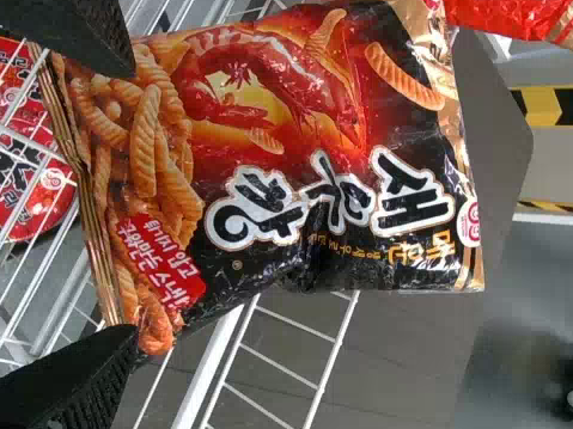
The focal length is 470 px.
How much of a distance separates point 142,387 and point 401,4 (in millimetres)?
439

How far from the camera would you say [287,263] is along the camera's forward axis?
231 mm

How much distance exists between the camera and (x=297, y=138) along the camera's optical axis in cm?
22.0

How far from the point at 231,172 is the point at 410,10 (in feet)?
0.389

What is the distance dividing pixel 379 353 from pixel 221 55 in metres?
0.631

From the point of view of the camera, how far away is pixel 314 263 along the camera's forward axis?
24.6 cm

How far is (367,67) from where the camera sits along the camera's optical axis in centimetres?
22.2

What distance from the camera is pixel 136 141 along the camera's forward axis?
21.7cm

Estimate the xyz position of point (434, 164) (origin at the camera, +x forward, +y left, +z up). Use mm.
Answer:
(225, -73, 25)

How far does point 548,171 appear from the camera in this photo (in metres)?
1.682

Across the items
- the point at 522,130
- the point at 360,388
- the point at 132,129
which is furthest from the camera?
the point at 522,130

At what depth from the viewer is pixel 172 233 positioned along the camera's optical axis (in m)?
0.221

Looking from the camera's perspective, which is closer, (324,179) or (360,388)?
(324,179)

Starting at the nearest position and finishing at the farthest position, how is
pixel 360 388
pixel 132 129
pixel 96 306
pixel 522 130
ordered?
1. pixel 132 129
2. pixel 96 306
3. pixel 360 388
4. pixel 522 130

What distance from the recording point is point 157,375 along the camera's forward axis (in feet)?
1.649

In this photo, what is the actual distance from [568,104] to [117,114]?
1452 mm

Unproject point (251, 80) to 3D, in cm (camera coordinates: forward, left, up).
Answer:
(21.6, 1.6, 6.2)

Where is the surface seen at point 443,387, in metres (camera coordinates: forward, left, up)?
(0.888, -0.300, -0.333)

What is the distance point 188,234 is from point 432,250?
11.7 centimetres

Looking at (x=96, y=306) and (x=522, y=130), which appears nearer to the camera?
(x=96, y=306)

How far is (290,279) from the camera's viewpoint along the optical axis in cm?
25.1

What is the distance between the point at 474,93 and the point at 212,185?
780mm
